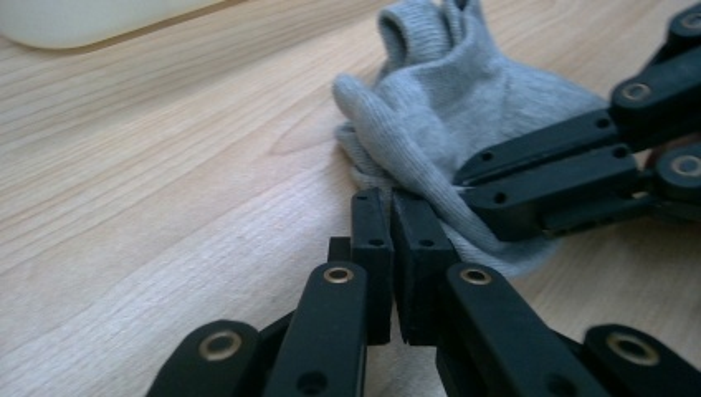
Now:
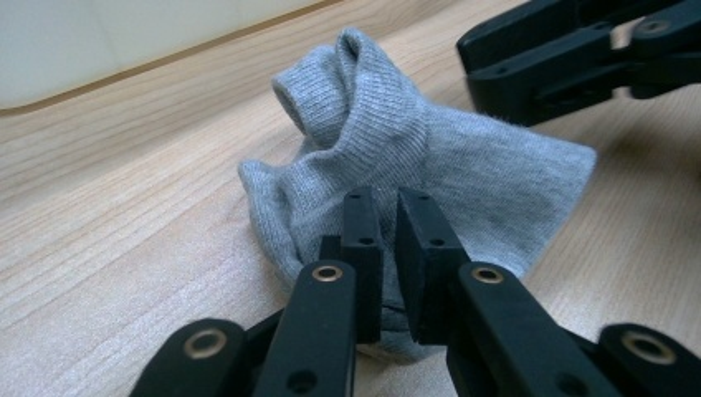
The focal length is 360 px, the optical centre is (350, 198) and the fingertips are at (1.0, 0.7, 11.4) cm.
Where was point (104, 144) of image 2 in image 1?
[156, 83]
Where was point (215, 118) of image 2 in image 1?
[258, 63]
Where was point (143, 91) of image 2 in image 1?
[189, 37]
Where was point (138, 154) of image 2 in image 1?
[187, 93]
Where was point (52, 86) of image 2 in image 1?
[107, 28]
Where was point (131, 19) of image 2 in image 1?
out of view
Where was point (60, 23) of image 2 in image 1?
out of view
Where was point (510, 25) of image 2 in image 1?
out of view
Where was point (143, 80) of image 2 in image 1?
[188, 27]
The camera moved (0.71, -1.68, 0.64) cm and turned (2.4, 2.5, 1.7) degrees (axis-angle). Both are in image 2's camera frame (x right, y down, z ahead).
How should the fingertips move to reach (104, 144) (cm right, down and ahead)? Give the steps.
In image 1: (156, 83)
Lens distortion: small
With the camera's turn undone = (156, 83) rotated by (-2.4, -2.5, -1.7) degrees = (135, 103)
Disparity in y = 103 − 144 = -41 px
Pixels from centre = 103 − 198 = -95 px
Depth = (focal length × move down − pixels from centre × move ahead) / disparity = (360 × (-1.68) − (-95) × 0.64) / (-41) = (-604.8 − (-60.8)) / (-41) = -544 / (-41) = 13.3 cm
Right of the camera = (x − centre x) × depth / focal length = (104 − 350) × 13.3 / 360 = -9.1 cm
Down from the camera = (y − centre y) × depth / focal length = (144 − 198) × 13.3 / 360 = -2.0 cm
From the fingertips = (right, down, depth) − fingertips = (-9.1, -2.0, 13.3) − (1.0, 0.7, 11.4) = (-10.1, -2.7, 1.9) cm
Between the fingers? no
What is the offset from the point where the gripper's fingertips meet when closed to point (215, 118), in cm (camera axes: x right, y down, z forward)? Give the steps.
In image 1: (258, 63)
Lens distortion: small
With the camera's turn undone = (258, 63) rotated by (-2.4, -2.5, -1.7) degrees = (239, 81)
Disparity in y = 81 − 118 = -37 px
Pixels from centre = 81 − 198 = -117 px
Depth = (focal length × move down − pixels from centre × move ahead) / disparity = (360 × (-1.68) − (-117) × 0.64) / (-37) = (-604.8 − (-74.88)) / (-37) = -529.92 / (-37) = 14.3 cm
Right of the camera = (x − centre x) × depth / focal length = (215 − 350) × 14.3 / 360 = -5.4 cm
Down from the camera = (y − centre y) × depth / focal length = (118 − 198) × 14.3 / 360 = -3.2 cm
From the fingertips = (right, down, depth) − fingertips = (-5.4, -3.2, 14.3) − (1.0, 0.7, 11.4) = (-6.4, -3.9, 2.9) cm
Between the fingers? no
